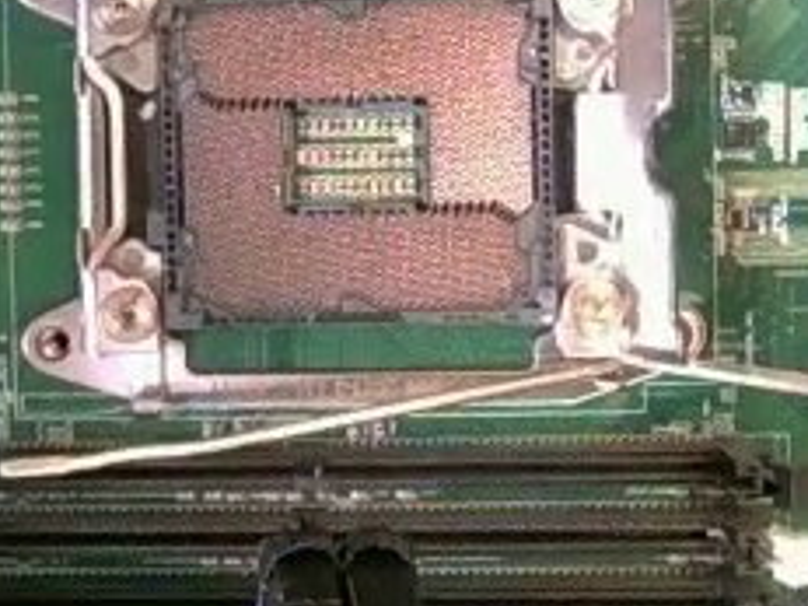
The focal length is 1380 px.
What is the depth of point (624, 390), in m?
0.21
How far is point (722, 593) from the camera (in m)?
0.20
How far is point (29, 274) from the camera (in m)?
0.21
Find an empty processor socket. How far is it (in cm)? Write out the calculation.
Location: (348, 155)
Edges: (164, 162), (552, 151)
Span in pixels = √((552 - 164)² + (162 - 151)²) = 388 px
True span ≈ 5.8 cm
Depth = focal length · true span / span in pixels = 1380 · 5.8 / 388 = 20.6 cm
